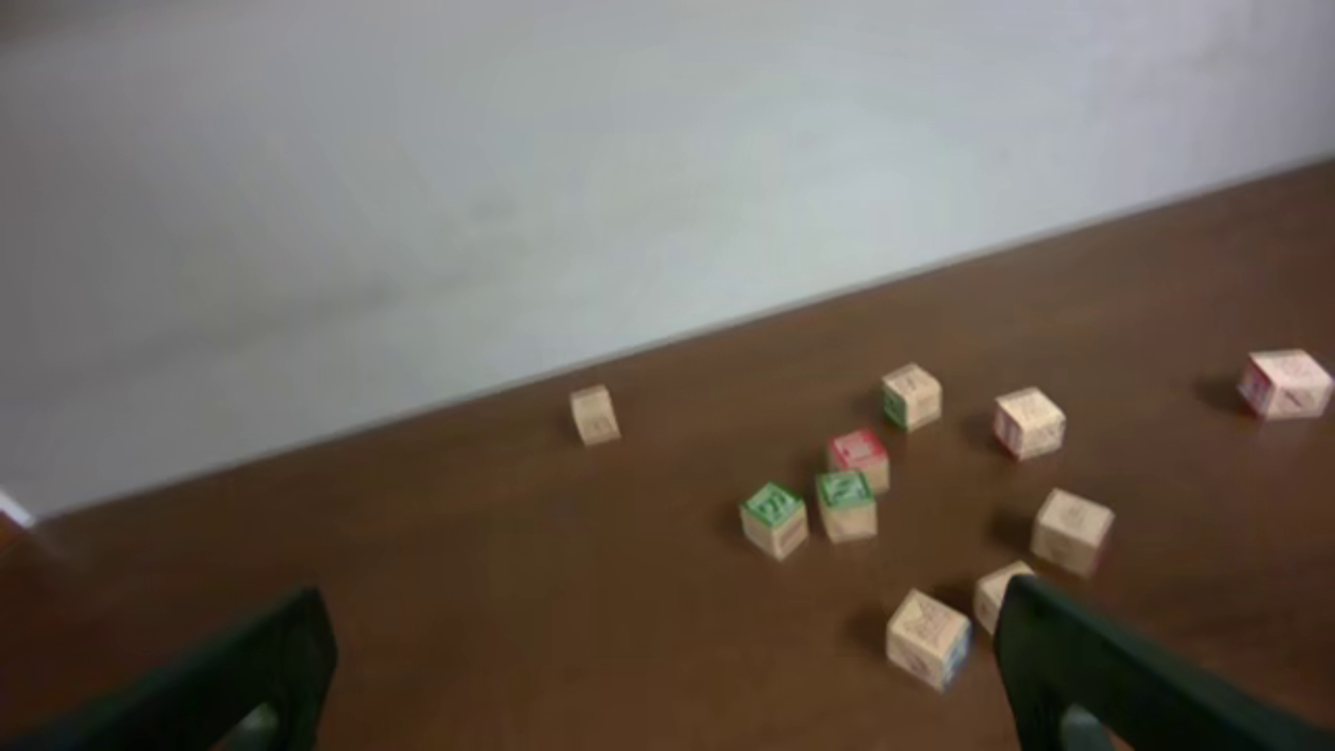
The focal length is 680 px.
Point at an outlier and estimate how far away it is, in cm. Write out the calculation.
Location: (1288, 386)
Edge pixels: (1284, 351), (1287, 418)
Size in the image = sqrt((1287 - 1284)**2 + (418 - 351)**2) = 67 px
Physical size ~ 4.4 cm
Depth = focal length * physical size / size in the image = 680 * 4.4 / 67 = 44.7 cm
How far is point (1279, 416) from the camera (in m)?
0.440
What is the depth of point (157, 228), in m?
0.515
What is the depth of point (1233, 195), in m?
0.669
